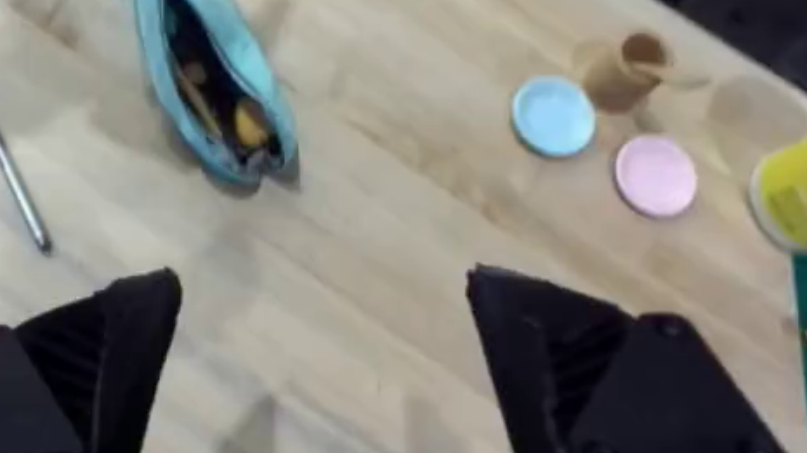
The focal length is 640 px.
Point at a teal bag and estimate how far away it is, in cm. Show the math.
Location: (217, 92)
Edges: (152, 87), (253, 37)
Span in the image = sqrt((253 - 152)^2 + (87 - 37)^2) = 113 px
True span: about 9.2 cm
Depth = focal length * true span / span in the image = 640 * 9.2 / 113 = 52.1 cm
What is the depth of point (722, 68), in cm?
64.8
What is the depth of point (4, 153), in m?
0.538
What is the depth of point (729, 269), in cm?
58.8
